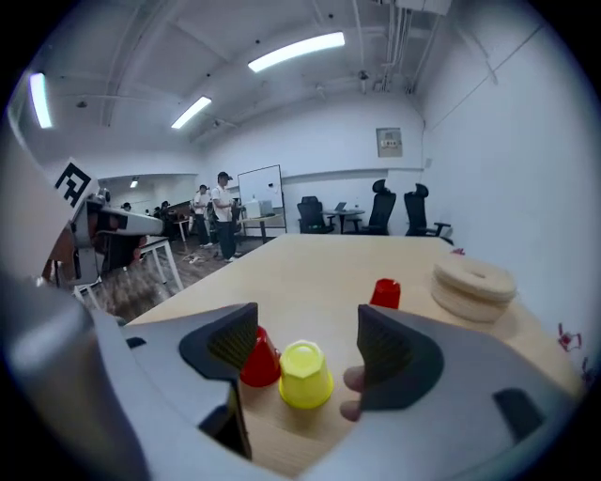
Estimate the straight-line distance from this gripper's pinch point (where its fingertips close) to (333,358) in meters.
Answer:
0.16

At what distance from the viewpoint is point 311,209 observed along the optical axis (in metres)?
2.76

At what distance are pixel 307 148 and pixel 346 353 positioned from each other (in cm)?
308.3

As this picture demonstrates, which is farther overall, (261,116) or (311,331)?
(261,116)

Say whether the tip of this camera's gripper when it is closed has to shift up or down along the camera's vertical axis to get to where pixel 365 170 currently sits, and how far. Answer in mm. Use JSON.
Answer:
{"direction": "up", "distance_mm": 1304}

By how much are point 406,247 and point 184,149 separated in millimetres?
5253

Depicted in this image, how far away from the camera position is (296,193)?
9.848ft

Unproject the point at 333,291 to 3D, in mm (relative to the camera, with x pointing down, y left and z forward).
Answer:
(140, -74, 347)

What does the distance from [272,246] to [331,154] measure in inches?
96.76

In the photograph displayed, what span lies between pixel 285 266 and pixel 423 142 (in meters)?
3.04

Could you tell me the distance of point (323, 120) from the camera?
7.495ft

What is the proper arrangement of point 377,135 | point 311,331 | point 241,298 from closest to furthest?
1. point 311,331
2. point 241,298
3. point 377,135

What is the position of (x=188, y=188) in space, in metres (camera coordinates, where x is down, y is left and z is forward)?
(-1.689, 4.021, 3.926)

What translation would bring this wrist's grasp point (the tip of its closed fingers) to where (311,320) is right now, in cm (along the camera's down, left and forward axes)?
(11.5, -1.9, 15.4)

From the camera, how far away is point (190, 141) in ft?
9.94

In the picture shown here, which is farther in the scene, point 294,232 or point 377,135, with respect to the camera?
point 294,232

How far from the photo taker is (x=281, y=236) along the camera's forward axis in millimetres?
919

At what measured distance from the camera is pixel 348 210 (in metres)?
2.34

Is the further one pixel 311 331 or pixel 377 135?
pixel 377 135

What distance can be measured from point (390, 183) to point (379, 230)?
1.25 metres

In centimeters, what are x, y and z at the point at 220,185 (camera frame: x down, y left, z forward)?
(-92.0, 150.5, 221.4)

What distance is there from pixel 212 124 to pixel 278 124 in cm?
187.8

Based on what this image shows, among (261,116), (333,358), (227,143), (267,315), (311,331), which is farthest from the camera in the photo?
(227,143)

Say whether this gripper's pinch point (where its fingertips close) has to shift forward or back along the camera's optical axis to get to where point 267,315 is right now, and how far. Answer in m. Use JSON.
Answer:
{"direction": "forward", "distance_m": 0.175}

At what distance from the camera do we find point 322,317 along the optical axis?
0.882ft

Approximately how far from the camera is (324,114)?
2.23 m

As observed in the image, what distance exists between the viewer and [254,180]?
2.98 m
